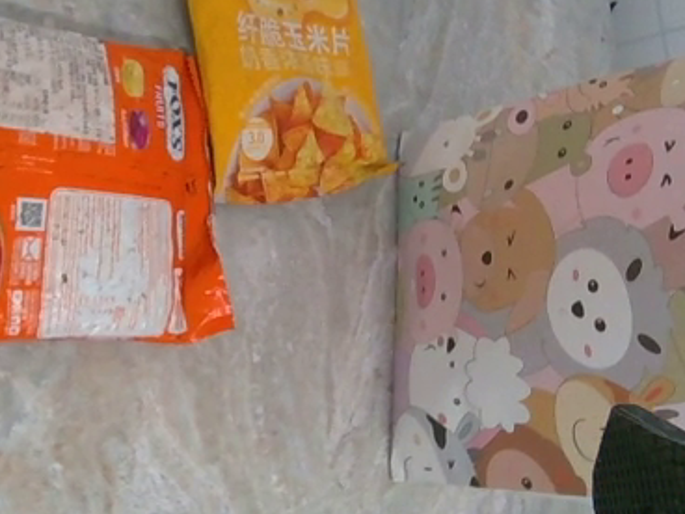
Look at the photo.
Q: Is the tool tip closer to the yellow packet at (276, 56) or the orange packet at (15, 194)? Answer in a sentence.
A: Of the orange packet at (15, 194) and the yellow packet at (276, 56), the fingertips are closer to the orange packet.
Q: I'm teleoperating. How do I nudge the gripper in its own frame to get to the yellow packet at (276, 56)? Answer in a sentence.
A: You'd move 1.8 cm to the right, 3.5 cm down and 29.4 cm forward.
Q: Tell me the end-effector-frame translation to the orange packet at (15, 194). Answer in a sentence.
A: The gripper should go 8.2 cm to the left, 4.8 cm down and 16.6 cm forward.
